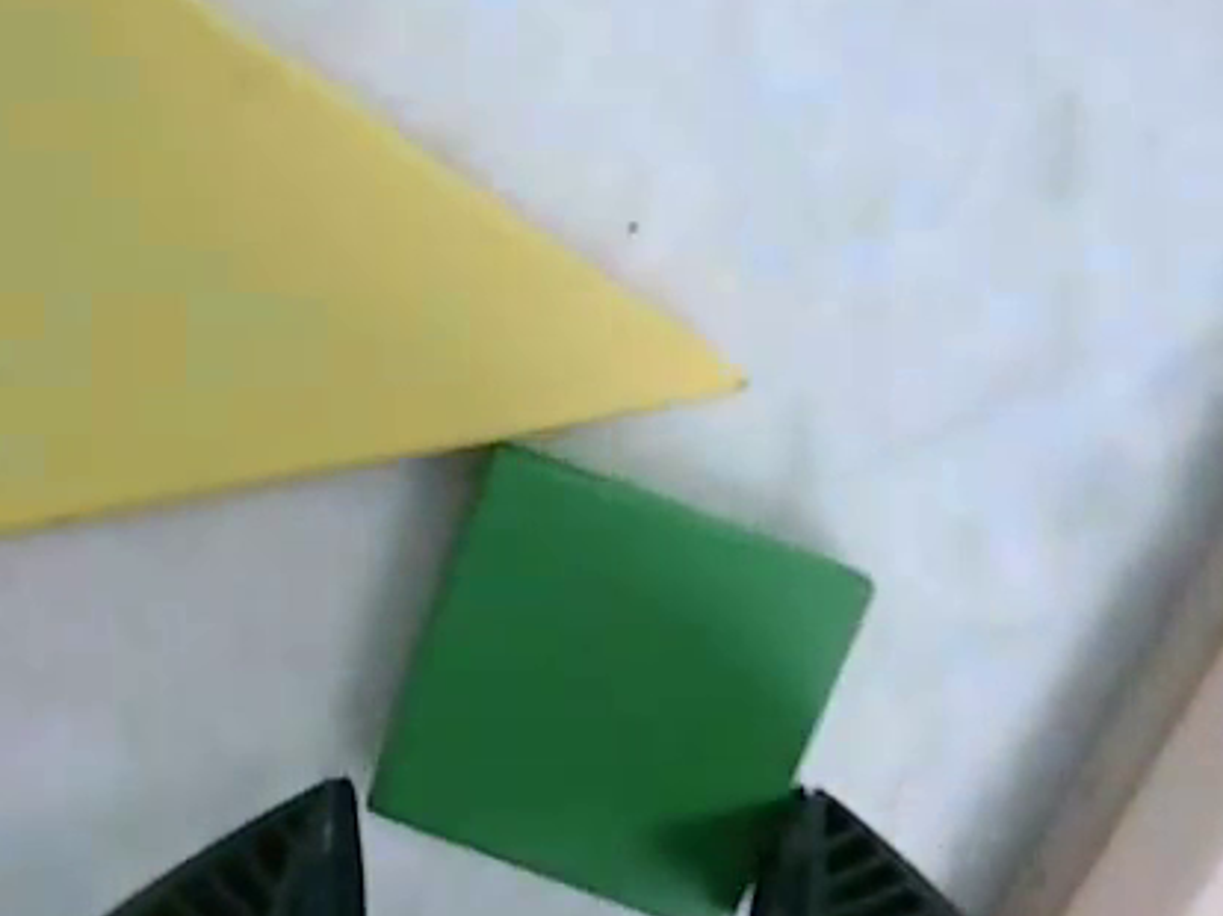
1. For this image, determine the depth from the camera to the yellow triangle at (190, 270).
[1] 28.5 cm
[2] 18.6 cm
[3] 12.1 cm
[3] 12.1 cm
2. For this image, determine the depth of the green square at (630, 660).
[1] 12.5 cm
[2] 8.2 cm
[1] 12.5 cm
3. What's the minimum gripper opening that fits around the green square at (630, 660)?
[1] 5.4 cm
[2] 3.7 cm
[2] 3.7 cm
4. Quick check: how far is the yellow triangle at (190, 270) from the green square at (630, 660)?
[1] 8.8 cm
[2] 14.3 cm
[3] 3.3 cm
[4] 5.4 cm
[4] 5.4 cm
